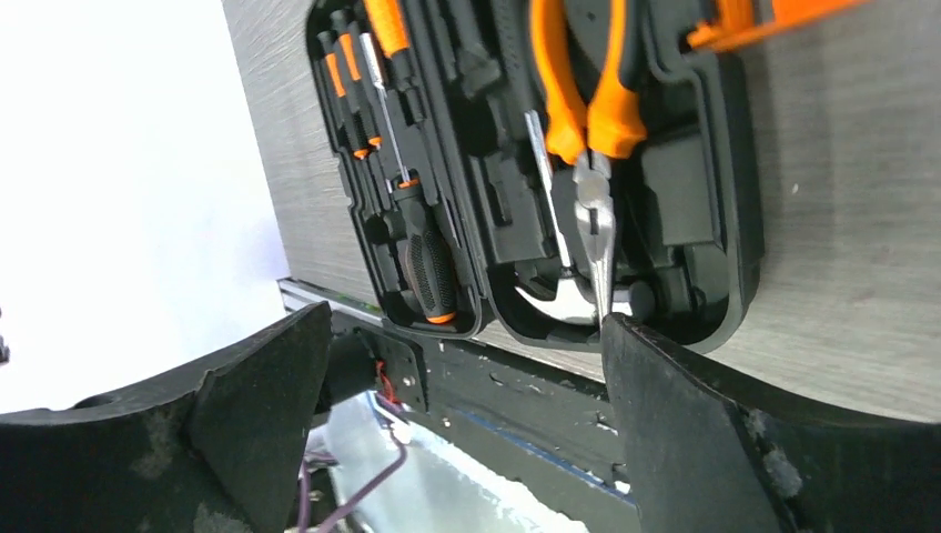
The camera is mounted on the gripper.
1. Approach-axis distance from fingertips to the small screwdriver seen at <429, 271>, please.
~11.8 cm
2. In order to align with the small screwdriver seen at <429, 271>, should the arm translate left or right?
Left
